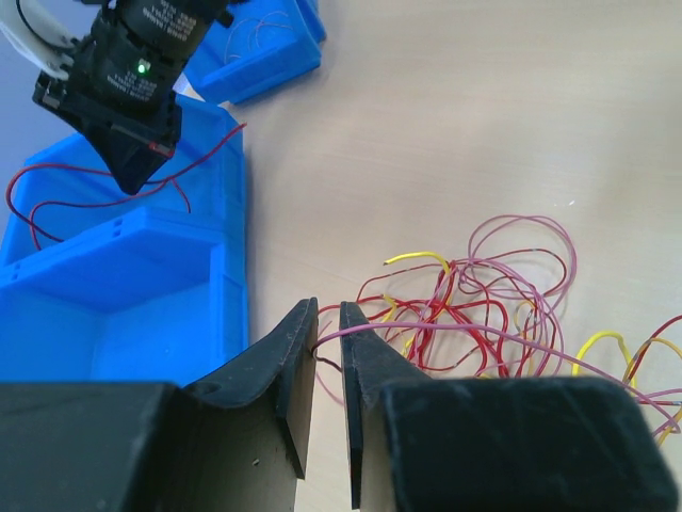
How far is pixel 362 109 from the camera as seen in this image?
43.3cm

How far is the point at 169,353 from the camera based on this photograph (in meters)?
0.418

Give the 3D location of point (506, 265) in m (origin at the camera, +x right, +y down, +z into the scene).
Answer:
(0.123, 0.002, 0.314)

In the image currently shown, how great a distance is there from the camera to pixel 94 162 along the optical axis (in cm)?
46.5

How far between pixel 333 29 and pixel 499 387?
0.552 meters

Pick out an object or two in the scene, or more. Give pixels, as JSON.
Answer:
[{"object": "red cable", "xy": [206, 157]}]

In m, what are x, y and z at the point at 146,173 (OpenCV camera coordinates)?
(-0.182, -0.081, 0.382)

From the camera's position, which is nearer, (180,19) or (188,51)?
(180,19)

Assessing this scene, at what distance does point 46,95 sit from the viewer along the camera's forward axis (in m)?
0.290

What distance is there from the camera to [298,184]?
1.417 feet

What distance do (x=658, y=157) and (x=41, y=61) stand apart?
1.442 feet

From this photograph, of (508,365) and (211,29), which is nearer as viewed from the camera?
(508,365)

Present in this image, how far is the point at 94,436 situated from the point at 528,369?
0.966 ft

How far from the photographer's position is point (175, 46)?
0.951 ft

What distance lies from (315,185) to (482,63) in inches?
7.70

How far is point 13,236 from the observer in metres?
0.420

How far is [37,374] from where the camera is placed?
404 millimetres

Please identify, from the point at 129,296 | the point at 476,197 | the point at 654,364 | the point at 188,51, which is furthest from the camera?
the point at 129,296
